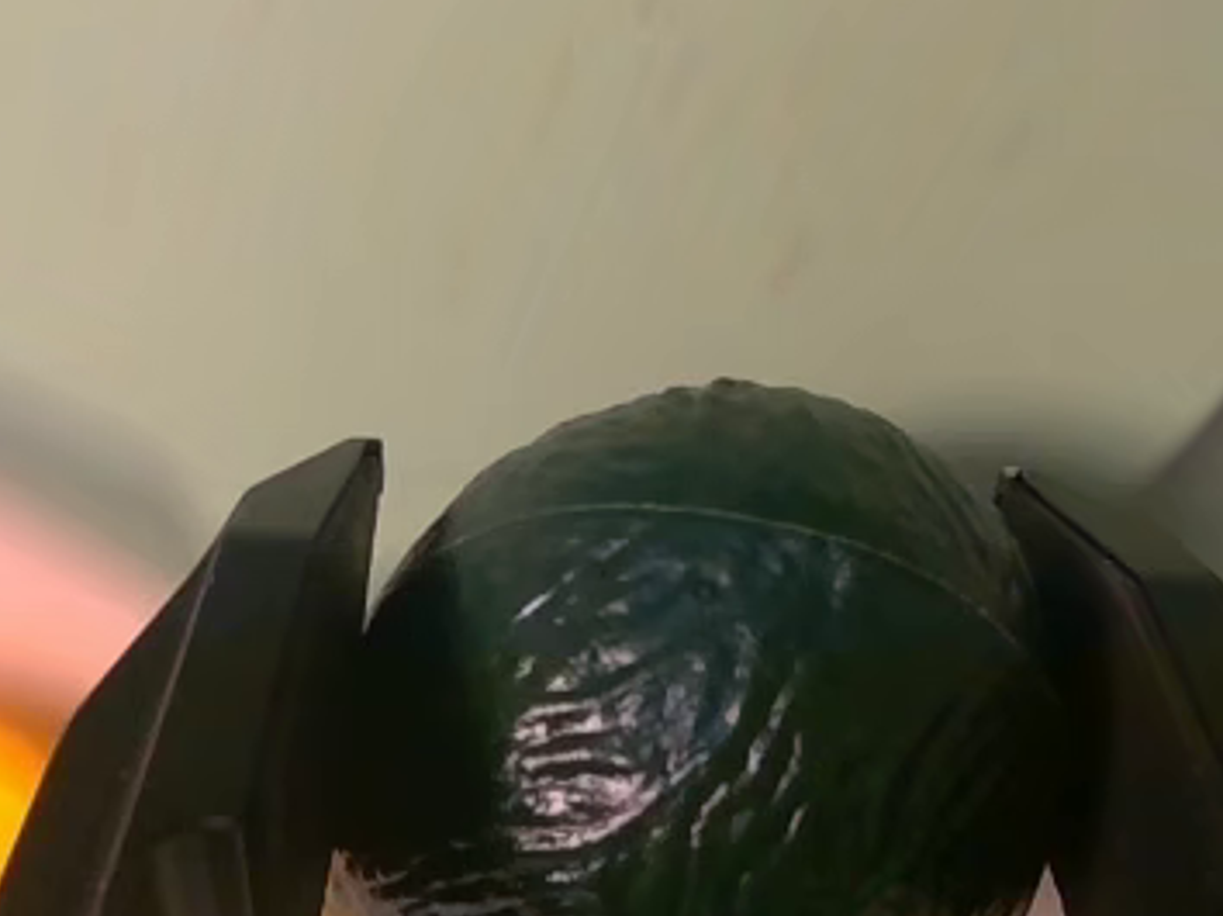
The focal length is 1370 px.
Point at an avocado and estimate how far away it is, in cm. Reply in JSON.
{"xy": [706, 758], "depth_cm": 8.8}
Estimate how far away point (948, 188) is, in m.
0.127
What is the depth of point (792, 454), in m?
0.098
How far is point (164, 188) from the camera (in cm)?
16.7
